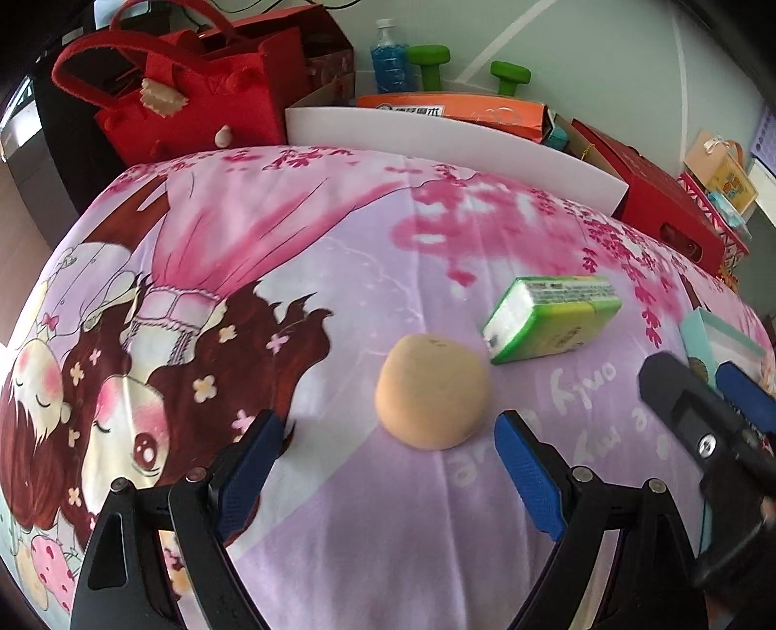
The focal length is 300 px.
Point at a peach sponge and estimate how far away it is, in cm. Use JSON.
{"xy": [431, 390], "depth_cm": 11.5}
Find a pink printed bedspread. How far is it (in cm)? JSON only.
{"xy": [339, 271], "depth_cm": 16.4}
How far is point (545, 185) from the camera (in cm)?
26.7
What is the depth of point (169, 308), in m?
0.142
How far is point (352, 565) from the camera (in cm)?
8.9
